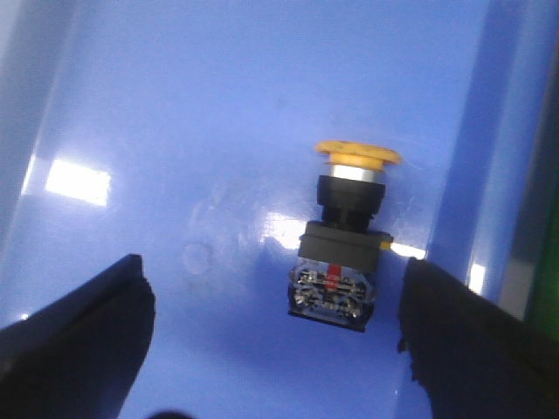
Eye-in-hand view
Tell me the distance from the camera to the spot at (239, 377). Around 20.8 centimetres.
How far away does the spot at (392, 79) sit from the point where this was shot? Around 21.5 centimetres.
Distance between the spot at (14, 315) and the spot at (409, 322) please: Around 21.1 centimetres.
